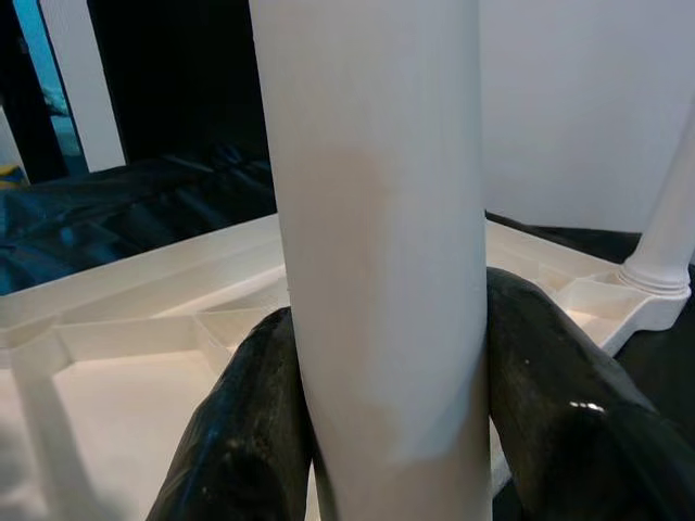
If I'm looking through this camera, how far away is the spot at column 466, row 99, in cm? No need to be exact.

Approximately 6 centimeters.

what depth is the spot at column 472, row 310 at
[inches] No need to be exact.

3 inches or so.

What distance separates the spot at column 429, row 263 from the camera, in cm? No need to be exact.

I'd say 6 centimeters.

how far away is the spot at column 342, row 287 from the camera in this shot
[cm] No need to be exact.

The camera is 6 centimeters from the spot at column 342, row 287.

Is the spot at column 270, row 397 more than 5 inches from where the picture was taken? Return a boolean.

false

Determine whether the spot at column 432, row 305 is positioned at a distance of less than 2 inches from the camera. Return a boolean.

false

